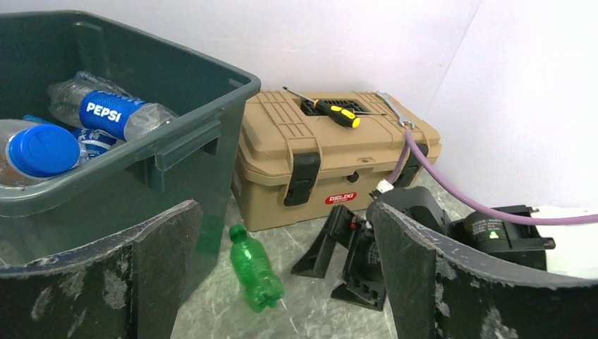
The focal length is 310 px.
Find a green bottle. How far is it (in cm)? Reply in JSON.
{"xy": [260, 282], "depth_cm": 46.6}
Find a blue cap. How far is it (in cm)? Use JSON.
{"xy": [44, 150], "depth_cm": 17.7}
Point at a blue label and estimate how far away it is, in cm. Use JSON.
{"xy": [106, 109], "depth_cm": 37.8}
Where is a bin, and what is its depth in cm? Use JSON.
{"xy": [168, 167], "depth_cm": 25.1}
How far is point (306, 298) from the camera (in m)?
0.525
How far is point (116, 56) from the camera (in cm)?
43.2
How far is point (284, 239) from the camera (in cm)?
61.8
